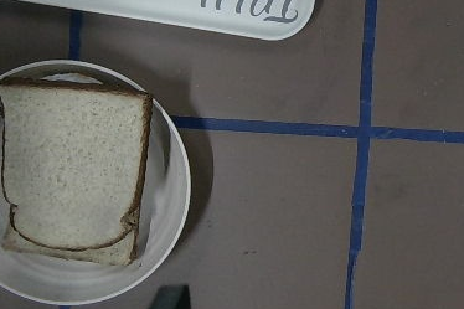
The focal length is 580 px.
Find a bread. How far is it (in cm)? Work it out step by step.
Position in the image: (76, 137)
Edges: (2, 162), (143, 178)
Size in the image = √((143 − 2)² + (178 − 162)²) = 142 px
True size ≈ 10.5 cm
Depth = focal length × true size / size in the image = 580 × 10.5 / 142 = 42.9 cm
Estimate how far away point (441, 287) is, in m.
0.497
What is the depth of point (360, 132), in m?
0.488
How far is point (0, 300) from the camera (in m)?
0.496
